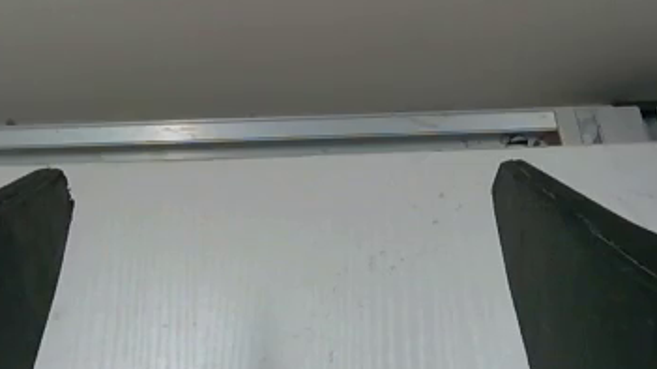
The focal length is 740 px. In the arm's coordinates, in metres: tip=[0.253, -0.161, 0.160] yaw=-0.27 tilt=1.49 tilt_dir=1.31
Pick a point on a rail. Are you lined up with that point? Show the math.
Rail: at (171, 135)
Where the gripper would land, going straight down: (315, 367)
Offset right in the picture ~ -0.062 m
Offset up in the picture ~ 0.098 m
Picture right, in the arm's axes = (cos(yaw), sin(yaw)) = (cos(-0.27), sin(-0.27)) = (0.964, -0.267)
Picture up, in the arm's axes = (-sin(yaw), cos(yaw)) = (0.267, 0.964)
Move = offset right * picture right + offset up * picture up = -0.062 * (0.964, -0.267) + 0.098 * (0.267, 0.964) = (-0.034, 0.111) m
New position = tip + move = (0.253, -0.161) + (-0.034, 0.111) = (0.219, -0.050) m
Distance to move = sqrt((-0.034)**2 + 0.111**2) = 0.116 m
Lined up (within 0.02 m)? 0.116 >= 0.02, so no
